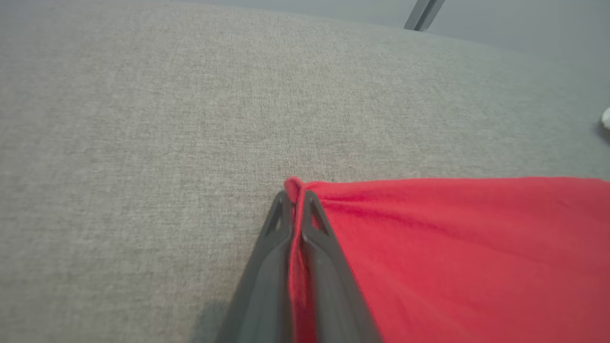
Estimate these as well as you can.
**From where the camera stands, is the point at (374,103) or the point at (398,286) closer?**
It looks like the point at (398,286) is nearer.

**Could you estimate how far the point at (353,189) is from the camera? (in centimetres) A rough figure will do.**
Approximately 11 cm.

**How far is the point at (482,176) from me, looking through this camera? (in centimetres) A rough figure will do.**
Around 13 cm.

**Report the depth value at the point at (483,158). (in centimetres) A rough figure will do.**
Approximately 14 cm.

